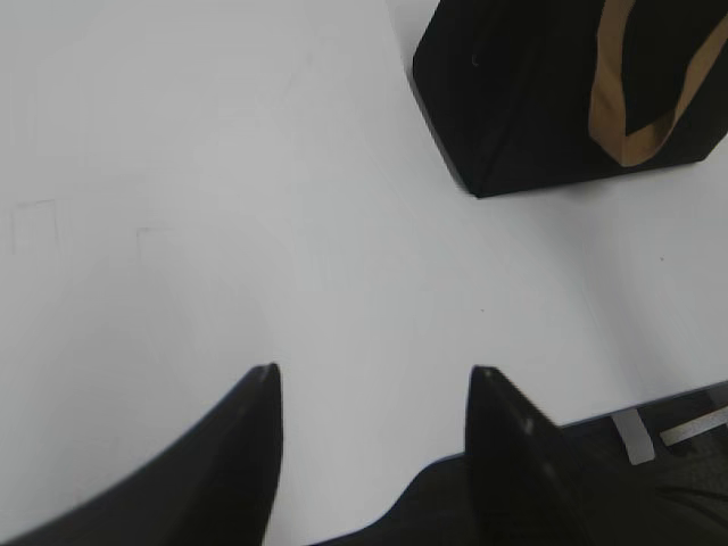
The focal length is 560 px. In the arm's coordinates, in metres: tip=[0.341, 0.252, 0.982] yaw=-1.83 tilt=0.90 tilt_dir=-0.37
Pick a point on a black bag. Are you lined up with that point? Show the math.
Black bag: pixel (504, 68)
Going straight down, the gripper lands at: (317, 514)
Error right in the image ≈ 0.093 m
Error up in the image ≈ 0.235 m
Image right, in the arm's axes = (cos(yaw), sin(yaw)) = (cos(-1.83), sin(-1.83)) = (-0.256, -0.967)
Image up, in the arm's axes = (-sin(yaw), cos(yaw)) = (0.967, -0.256)
Move = error right × image right + error up × image up = 0.093 × (-0.256, -0.967) + 0.235 × (0.967, -0.256) = (0.203, -0.150) m
New position = tip + move = (0.341, 0.252) + (0.203, -0.150) = (0.544, 0.102) m
Distance to move = √(0.203² + (-0.150)²) = 0.252 m
Lined up (within 0.02 m)? 0.252 ≥ 0.02, so no
